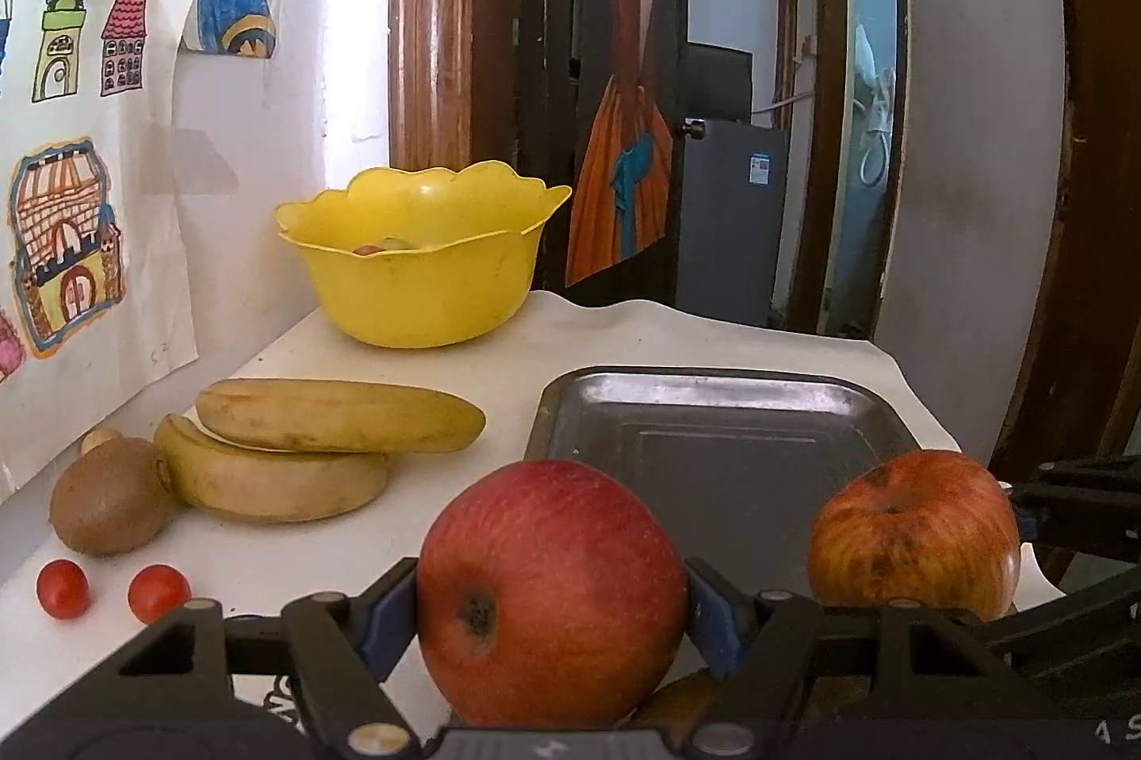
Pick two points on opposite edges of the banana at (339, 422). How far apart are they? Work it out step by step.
Physical size ≈ 3.0 cm
Endpoints: (339, 451), (341, 380)
Size in the image = √((341 - 339)² + (451 - 380)²) = 71 px
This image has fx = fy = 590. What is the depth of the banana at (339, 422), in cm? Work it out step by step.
Depth = focal length · physical size / size in the image = 590 · 3.0 / 71 = 24.9 cm
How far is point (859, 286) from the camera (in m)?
2.140
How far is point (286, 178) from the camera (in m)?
0.430
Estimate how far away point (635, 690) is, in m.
0.114
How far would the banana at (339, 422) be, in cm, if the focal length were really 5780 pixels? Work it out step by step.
Depth = focal length · physical size / size in the image = 5780 · 3.0 / 71 = 244.2 cm
